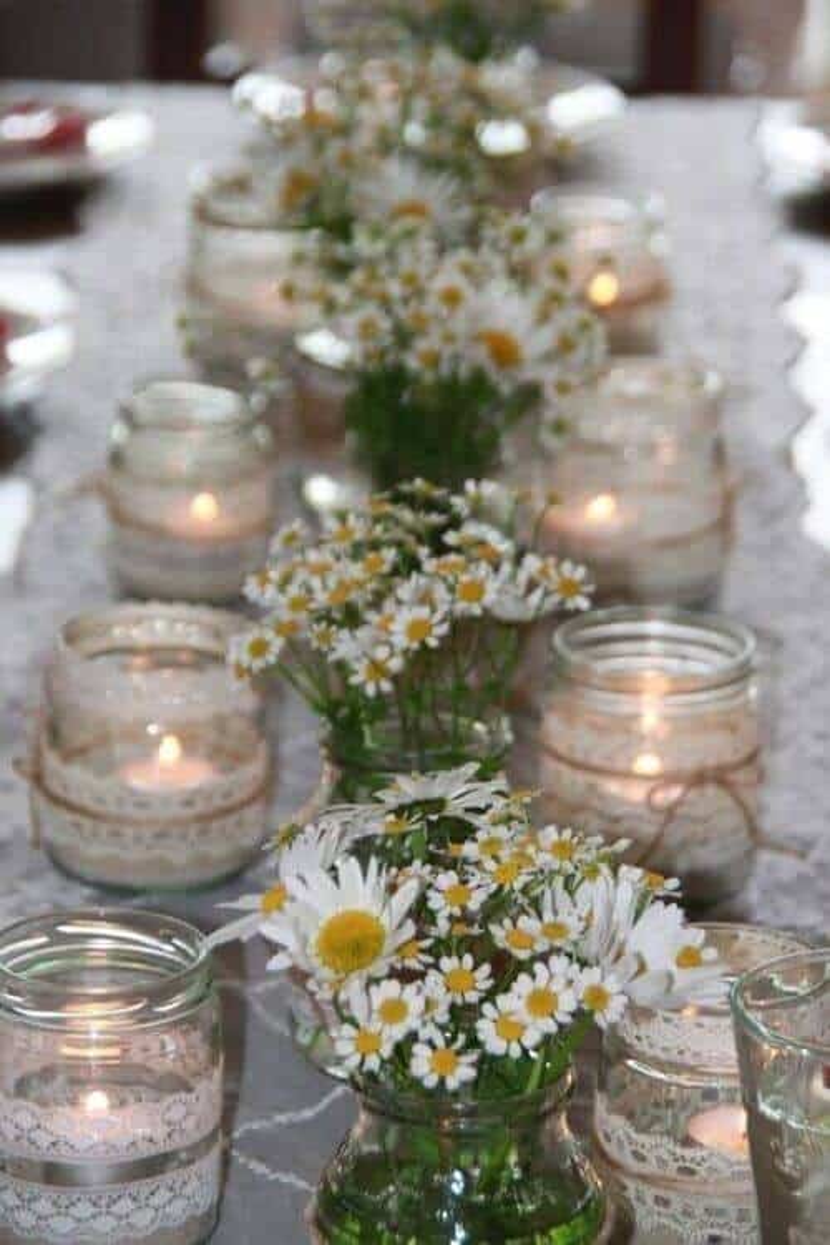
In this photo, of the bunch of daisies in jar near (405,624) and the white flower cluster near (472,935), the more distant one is the bunch of daisies in jar.
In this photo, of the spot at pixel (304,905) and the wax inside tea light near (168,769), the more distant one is the wax inside tea light near (168,769).
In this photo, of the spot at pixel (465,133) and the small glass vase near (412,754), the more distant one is the spot at pixel (465,133).
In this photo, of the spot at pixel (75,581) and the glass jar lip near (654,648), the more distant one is the spot at pixel (75,581).
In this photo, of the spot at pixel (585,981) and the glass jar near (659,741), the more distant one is the glass jar near (659,741).
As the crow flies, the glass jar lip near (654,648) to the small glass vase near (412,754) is 0.18 m.
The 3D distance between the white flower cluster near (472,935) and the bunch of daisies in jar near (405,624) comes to 0.22 m.
